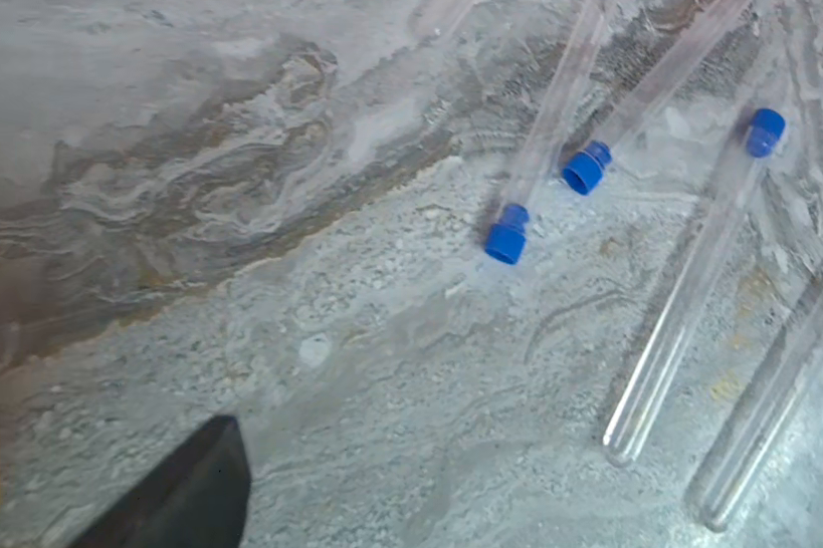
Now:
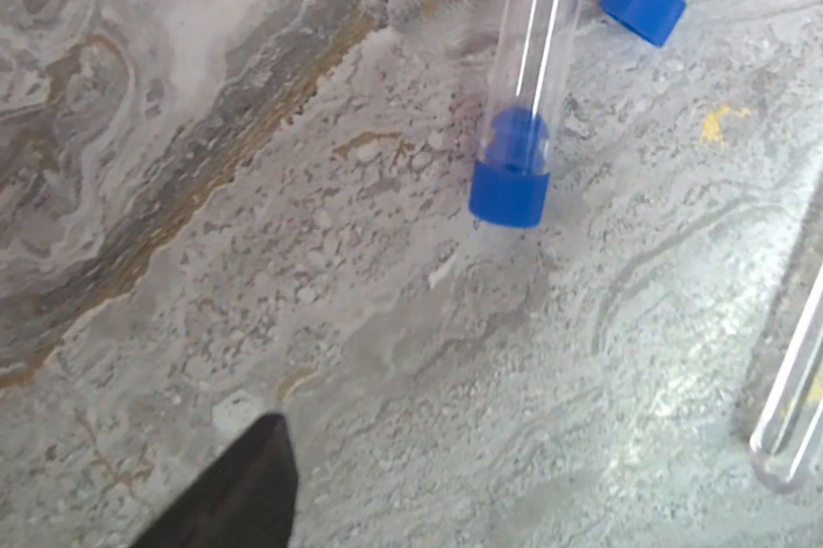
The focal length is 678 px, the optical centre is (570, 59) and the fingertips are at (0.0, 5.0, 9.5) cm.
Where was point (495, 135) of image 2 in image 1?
[505, 215]
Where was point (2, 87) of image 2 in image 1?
[262, 132]
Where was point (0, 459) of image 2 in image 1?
[163, 342]
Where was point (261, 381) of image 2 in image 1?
[335, 331]
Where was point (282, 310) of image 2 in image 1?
[361, 290]
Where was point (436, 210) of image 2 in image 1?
[459, 254]
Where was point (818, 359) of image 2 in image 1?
[643, 399]
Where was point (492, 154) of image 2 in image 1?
[502, 222]
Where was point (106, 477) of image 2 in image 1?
[221, 371]
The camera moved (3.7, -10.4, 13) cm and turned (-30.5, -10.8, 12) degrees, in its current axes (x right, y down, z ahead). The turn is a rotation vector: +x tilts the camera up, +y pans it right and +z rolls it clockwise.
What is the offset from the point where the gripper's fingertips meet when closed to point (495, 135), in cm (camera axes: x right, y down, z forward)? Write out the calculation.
Match in image 1: (505, 215)
Lens distortion: small
Without the rotation = (505, 215) rotated by (30.5, 10.8, -12) degrees = (631, -157)
Shift in y = -157 - 135 = -292 px
Pixels from centre = -157 - 59 = -216 px
Depth = (focal length · move down - pixels from centre · move ahead) / shift = (678 · (-10.4) - (-216) · 13) / (-292) = (-7051.2 - (-2808)) / (-292) = -4243.2 / (-292) = 14.5 cm
Right of the camera = (x - centre x) · depth / focal length = (495 - 570) · 14.5 / 678 = -1.6 cm
Down from the camera = (y - centre y) · depth / focal length = (135 - 59) · 14.5 / 678 = 1.6 cm
Offset = (right, down, depth) - fingertips = (-1.6, 1.6, 14.5) - (0.0, 5.0, 9.5) = (-1.6, -3.4, 5.0) cm
Between the fingers? no
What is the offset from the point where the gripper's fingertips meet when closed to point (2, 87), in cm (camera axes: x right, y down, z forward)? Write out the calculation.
Match in image 1: (262, 132)
Lens distortion: small
Without the rotation = (262, 132) rotated by (30.5, 10.8, -12) degrees = (376, -186)
Shift in x = 376 - 2 = 374 px
Pixels from centre = 376 - 570 = -194 px
Depth = (focal length · move right - pixels from centre · move ahead) / shift = (678 · 3.7 - (-194) · 13) / 374 = (2508.6 - (-2522)) / 374 = 5030.6 / 374 = 13.5 cm
Right of the camera = (x - centre x) · depth / focal length = (2 - 570) · 13.5 / 678 = -11.3 cm
Down from the camera = (y - centre y) · depth / focal length = (87 - 59) · 13.5 / 678 = 0.6 cm
Offset = (right, down, depth) - fingertips = (-11.3, 0.6, 13.5) - (0.0, 5.0, 9.5) = (-11.3, -4.4, 4.0) cm
Between the fingers? no
